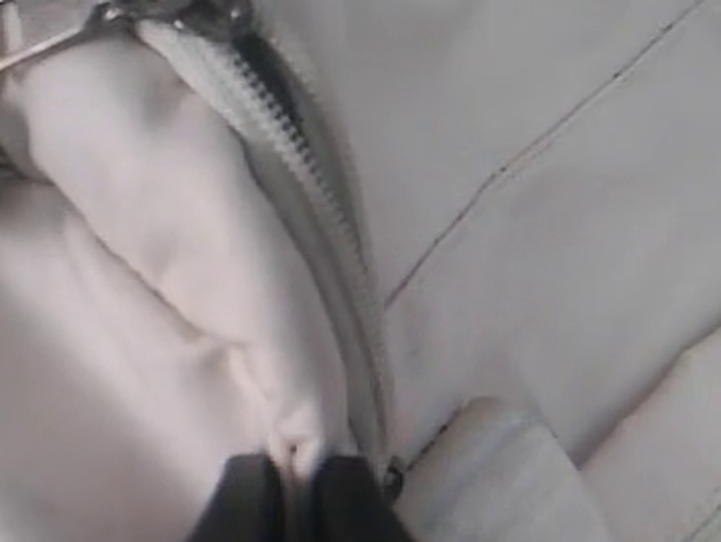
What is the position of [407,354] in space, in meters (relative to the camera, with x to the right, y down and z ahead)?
(0.008, 0.015, 0.179)

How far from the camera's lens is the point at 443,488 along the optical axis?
16.7cm

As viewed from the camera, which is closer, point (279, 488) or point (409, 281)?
point (279, 488)

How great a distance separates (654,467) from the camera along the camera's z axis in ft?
0.67

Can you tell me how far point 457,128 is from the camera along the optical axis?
0.20 metres

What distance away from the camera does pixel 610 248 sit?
213 millimetres

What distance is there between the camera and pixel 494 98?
0.20 metres

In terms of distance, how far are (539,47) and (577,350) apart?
64 millimetres

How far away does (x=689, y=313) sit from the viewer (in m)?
0.22

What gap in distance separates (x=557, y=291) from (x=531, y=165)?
0.03 metres

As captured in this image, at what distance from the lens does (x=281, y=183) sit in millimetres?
124

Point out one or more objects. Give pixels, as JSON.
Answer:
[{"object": "zip", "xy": [315, 210]}]

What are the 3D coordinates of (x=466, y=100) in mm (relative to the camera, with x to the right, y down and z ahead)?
(21, -34, 201)

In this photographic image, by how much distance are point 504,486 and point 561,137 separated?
0.250 ft

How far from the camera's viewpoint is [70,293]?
0.432ft

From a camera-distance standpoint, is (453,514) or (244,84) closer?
(244,84)
